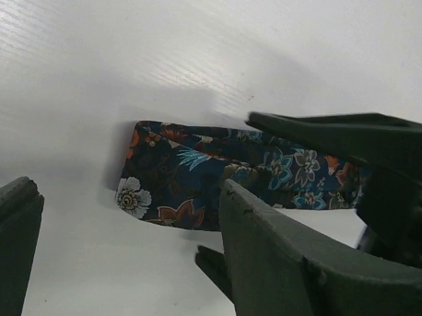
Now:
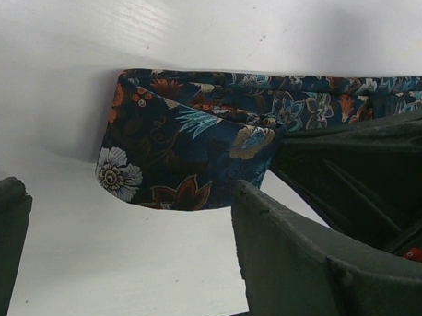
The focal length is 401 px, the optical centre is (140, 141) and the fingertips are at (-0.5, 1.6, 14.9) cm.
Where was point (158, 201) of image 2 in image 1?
[163, 218]
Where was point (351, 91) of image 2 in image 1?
[336, 149]
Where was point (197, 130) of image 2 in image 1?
[193, 164]
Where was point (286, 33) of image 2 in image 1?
[272, 95]
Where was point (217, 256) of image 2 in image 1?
[214, 287]
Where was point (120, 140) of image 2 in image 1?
[135, 171]
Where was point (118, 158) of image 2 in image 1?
[133, 185]
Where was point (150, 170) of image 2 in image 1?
[157, 194]
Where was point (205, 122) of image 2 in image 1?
[198, 158]
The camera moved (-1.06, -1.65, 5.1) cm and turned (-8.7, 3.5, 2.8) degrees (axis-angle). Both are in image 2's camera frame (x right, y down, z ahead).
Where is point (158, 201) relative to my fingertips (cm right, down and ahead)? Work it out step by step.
Same point in image 1: (163, 218)
Lens distortion: small
Corrected for the turn = (163, 218) rotated by (8.7, -3.5, -2.8) degrees = (140, 156)
Disparity in y = 156 - 201 = -45 px
Pixels from centre = 156 - 141 = 15 px
Depth = (focal length * move down - pixels from centre * move ahead) / disparity = (401 * (-1.65) - 15 * 5.1) / (-45) = (-661.65 - 76.5) / (-45) = -738.15 / (-45) = 16.4 cm
Right of the camera = (x - centre x) * depth / focal length = (158 - 140) * 16.4 / 401 = 0.7 cm
Down from the camera = (y - centre y) * depth / focal length = (201 - 141) * 16.4 / 401 = 2.5 cm
From the fingertips = (right, down, depth) - fingertips = (0.7, 2.5, 16.4) - (-0.5, 1.6, 14.9) = (1.2, 0.9, 1.5) cm
Between the fingers? maybe
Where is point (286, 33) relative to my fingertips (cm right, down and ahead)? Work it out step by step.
Same point in image 1: (272, 95)
Lens distortion: small
Corrected for the turn = (272, 95) rotated by (8.7, -3.5, -2.8) degrees = (245, 27)
Disparity in x = 245 - 286 = -41 px
Pixels from centre = 245 - 140 = 105 px
Depth = (focal length * move right - pixels from centre * move ahead) / disparity = (401 * (-1.06) - 105 * 5.1) / (-41) = (-425.06 - 535.5) / (-41) = -960.56 / (-41) = 23.4 cm
Right of the camera = (x - centre x) * depth / focal length = (286 - 140) * 23.4 / 401 = 8.5 cm
Down from the camera = (y - centre y) * depth / focal length = (33 - 141) * 23.4 / 401 = -6.3 cm
From the fingertips = (right, down, depth) - fingertips = (8.5, -6.3, 23.4) - (-0.5, 1.6, 14.9) = (9.0, -7.9, 8.5) cm
Between the fingers? no
